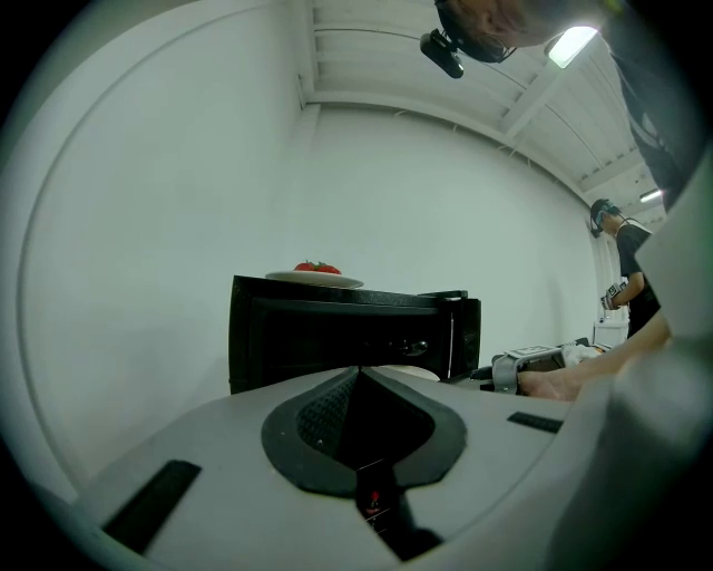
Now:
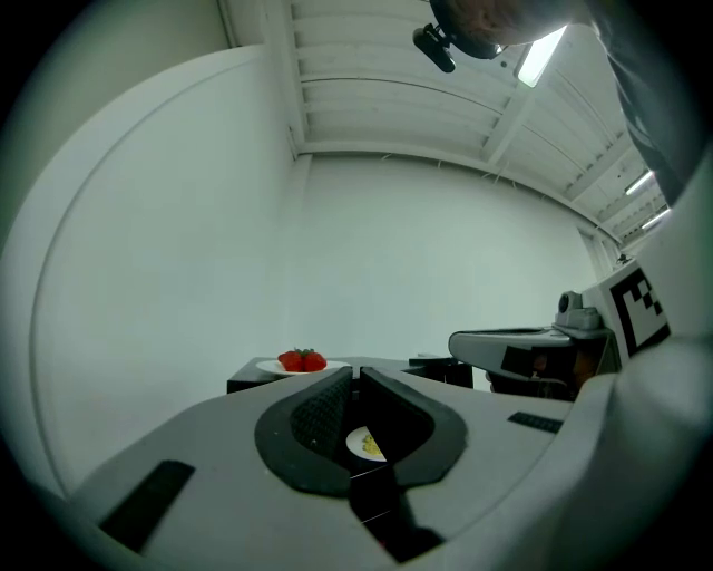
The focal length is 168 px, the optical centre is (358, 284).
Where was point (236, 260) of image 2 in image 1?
[238, 204]
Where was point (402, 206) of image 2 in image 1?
[413, 165]
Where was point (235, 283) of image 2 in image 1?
[237, 228]
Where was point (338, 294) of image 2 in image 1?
[341, 247]
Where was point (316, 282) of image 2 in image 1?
[320, 234]
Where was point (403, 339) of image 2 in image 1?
hidden
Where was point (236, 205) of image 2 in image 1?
[241, 149]
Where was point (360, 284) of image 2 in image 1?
[364, 239]
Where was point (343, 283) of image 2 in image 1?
[347, 236]
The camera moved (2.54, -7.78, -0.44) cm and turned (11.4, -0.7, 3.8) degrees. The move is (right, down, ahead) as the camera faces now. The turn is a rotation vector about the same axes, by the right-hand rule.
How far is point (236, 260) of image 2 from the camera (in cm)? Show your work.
Same point in image 1: (238, 204)
Lens distortion: too large to triangulate
Depth ~ 68.2 cm
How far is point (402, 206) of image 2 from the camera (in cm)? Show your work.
Same point in image 1: (413, 165)
Lens distortion: too large to triangulate
Depth ~ 120.8 cm
